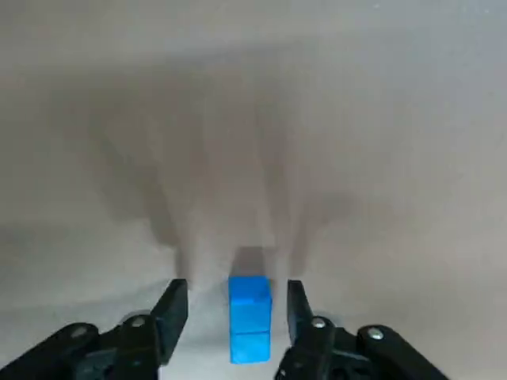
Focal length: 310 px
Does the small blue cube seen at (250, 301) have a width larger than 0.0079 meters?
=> Yes
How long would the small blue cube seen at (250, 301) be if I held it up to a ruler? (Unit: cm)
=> 4.2
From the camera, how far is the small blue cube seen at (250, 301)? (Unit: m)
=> 0.143
